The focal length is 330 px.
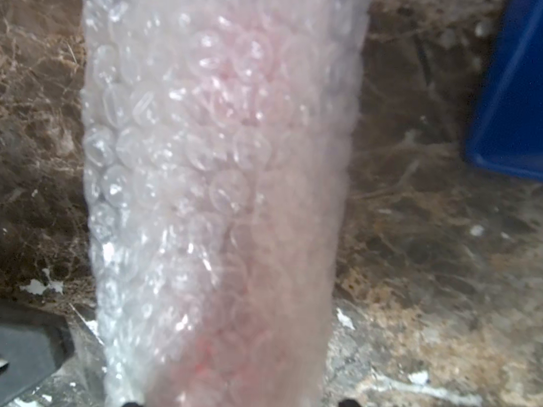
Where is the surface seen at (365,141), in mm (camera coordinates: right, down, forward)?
(34, -21, 128)

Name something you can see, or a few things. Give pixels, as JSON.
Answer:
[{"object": "wine bottle", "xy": [231, 293]}]

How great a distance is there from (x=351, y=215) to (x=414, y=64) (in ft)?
0.173

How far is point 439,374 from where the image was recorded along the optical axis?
135 mm

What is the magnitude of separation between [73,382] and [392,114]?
187mm

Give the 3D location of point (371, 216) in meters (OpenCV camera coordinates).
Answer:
(0.037, 0.005, 0.131)

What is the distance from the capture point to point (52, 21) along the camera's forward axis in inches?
5.40

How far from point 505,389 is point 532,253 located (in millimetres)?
50

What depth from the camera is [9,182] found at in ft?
0.486

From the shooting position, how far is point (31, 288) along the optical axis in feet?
0.504

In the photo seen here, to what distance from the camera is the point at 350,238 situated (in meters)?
0.133

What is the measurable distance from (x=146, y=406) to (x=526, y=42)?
142 mm

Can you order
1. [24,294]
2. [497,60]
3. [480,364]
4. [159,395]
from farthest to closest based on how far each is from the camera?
1. [24,294]
2. [480,364]
3. [497,60]
4. [159,395]

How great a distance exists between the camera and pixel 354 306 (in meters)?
0.136

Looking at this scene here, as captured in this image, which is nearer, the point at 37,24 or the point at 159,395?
the point at 159,395

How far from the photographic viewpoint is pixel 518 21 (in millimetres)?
106

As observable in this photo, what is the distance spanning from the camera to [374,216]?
0.430 ft
